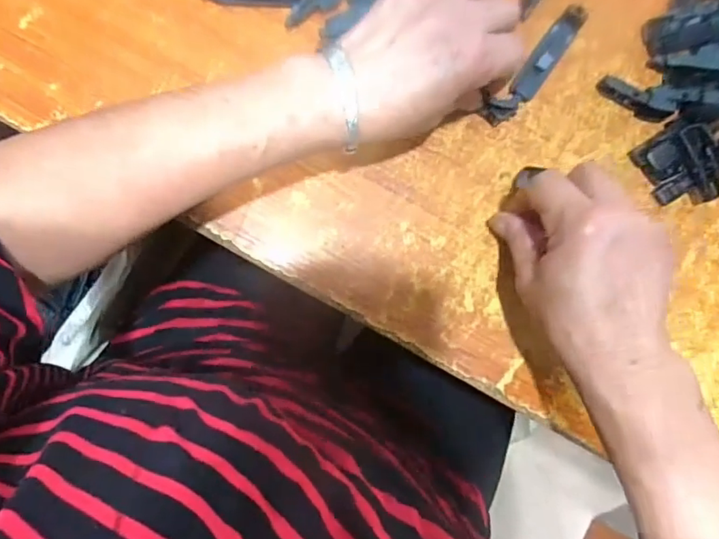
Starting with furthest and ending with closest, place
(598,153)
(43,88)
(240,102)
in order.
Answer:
1. (598,153)
2. (43,88)
3. (240,102)

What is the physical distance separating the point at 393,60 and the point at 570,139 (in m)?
0.16

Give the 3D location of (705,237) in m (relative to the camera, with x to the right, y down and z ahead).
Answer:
(0.237, -0.022, 0.398)

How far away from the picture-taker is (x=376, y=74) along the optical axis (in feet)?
0.96

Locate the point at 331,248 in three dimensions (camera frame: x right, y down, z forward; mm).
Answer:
(-20, -14, 366)

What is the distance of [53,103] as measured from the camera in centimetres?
34.7

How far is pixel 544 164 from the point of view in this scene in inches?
15.34

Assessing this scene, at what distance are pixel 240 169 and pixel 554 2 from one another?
0.27 meters

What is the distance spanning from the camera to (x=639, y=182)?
0.40 metres

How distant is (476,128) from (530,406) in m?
0.20

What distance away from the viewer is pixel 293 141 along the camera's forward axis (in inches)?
11.34

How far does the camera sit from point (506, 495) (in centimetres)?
101.0

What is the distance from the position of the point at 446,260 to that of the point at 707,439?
170mm

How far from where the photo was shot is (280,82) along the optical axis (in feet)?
0.90

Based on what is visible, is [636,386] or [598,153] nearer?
[636,386]

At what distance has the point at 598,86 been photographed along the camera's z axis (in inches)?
15.66

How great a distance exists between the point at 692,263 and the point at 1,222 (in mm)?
426

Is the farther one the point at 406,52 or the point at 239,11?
the point at 239,11

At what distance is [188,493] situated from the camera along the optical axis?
0.18 m

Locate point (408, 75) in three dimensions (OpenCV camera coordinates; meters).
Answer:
(0.025, -0.105, 0.292)

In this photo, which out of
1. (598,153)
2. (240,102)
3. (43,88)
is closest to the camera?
(240,102)

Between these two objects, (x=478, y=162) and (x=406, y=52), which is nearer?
(x=406, y=52)

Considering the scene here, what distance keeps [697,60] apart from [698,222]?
0.369 ft
